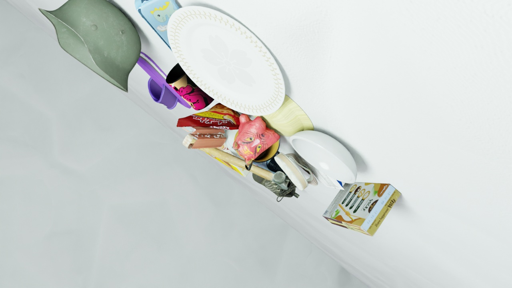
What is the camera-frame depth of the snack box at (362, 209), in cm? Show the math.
Edges: (383, 183), (352, 230)
Real size parallel to the image plane ≈ 12.0 cm
Size in the image = sqrt((383 - 352)^2 + (230 - 183)^2) = 56 px
Focal length ≈ 370 px
Depth = focal length * real size / size in the image = 370 * 12.0 / 56 = 79.3 cm
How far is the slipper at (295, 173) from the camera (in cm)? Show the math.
Edges: (278, 153), (307, 186)
Real size parallel to the image plane ≈ 11.0 cm
Size in the image = sqrt((307 - 278)^2 + (186 - 153)^2) = 44 px
Depth = focal length * real size / size in the image = 370 * 11.0 / 44 = 92.5 cm
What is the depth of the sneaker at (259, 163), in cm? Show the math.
Edges: (225, 134), (280, 146)
Real size parallel to the image plane ≈ 16.3 cm
Size in the image = sqrt((280 - 225)^2 + (146 - 134)^2) = 56 px
Depth = focal length * real size / size in the image = 370 * 16.3 / 56 = 107.7 cm
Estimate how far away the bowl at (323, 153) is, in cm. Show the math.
Edges: (291, 135), (355, 181)
Real size parallel to the image plane ≈ 15.2 cm
Size in the image = sqrt((355 - 291)^2 + (181 - 135)^2) = 79 px
Depth = focal length * real size / size in the image = 370 * 15.2 / 79 = 71.2 cm
